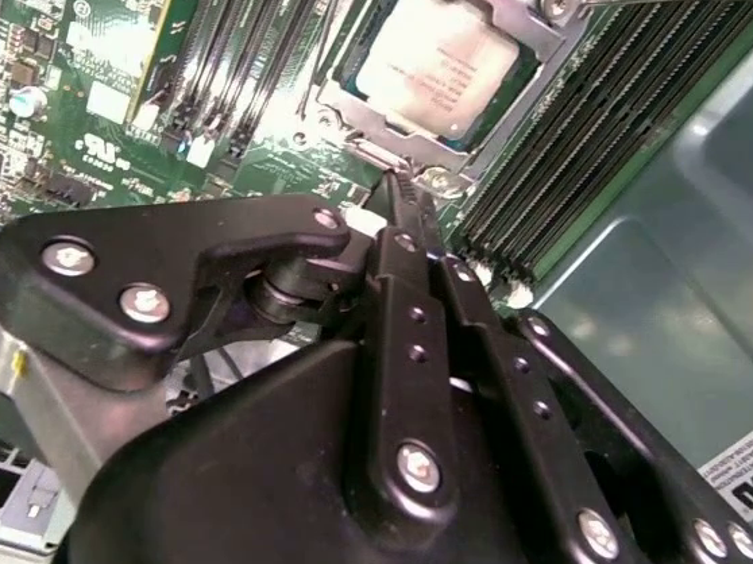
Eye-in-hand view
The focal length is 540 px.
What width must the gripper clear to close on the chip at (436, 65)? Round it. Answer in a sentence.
It measures about 4 cm.
